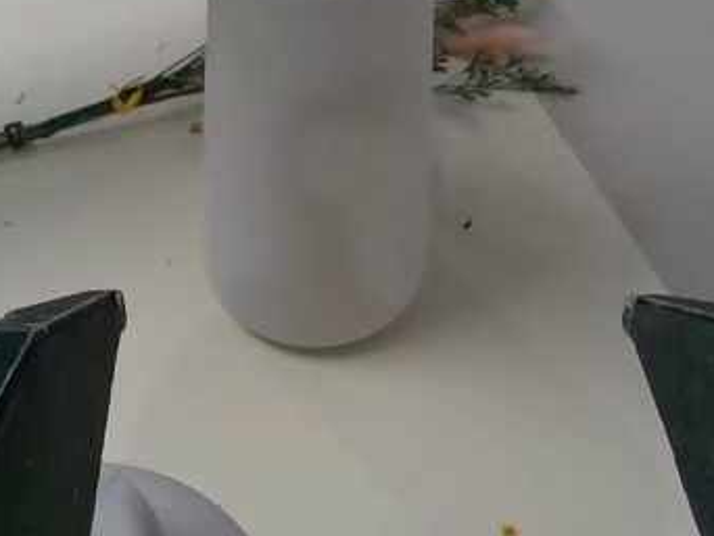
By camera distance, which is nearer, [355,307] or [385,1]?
[385,1]

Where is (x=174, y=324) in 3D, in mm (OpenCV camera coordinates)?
(-63, 19, 281)

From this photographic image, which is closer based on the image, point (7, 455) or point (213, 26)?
point (7, 455)

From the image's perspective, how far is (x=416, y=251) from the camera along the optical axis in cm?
26.5

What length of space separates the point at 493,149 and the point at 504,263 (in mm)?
60

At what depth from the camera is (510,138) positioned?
35.0 centimetres

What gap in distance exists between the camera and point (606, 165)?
1.134 feet

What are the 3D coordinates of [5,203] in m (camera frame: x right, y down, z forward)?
(-0.135, -0.025, 0.309)

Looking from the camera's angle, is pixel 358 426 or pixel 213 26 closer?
pixel 213 26

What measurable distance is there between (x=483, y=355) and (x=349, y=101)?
11.4cm

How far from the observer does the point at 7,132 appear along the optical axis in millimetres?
321

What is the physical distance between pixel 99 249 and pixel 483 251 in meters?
0.143

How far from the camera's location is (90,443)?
9.4 centimetres

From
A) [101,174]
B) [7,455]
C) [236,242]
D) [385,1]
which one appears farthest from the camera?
[101,174]

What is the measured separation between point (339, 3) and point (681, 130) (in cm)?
22.5

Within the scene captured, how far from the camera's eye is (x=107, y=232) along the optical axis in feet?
0.996

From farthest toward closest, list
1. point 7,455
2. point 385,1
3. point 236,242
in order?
1. point 236,242
2. point 385,1
3. point 7,455

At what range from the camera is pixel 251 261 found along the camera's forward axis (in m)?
0.253

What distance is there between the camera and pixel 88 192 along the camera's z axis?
0.316 m

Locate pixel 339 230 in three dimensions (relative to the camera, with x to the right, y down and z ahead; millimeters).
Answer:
(-5, -11, 236)

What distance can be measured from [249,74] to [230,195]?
0.146 ft

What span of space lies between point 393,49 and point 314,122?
0.090 ft

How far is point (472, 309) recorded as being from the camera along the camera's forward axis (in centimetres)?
29.5
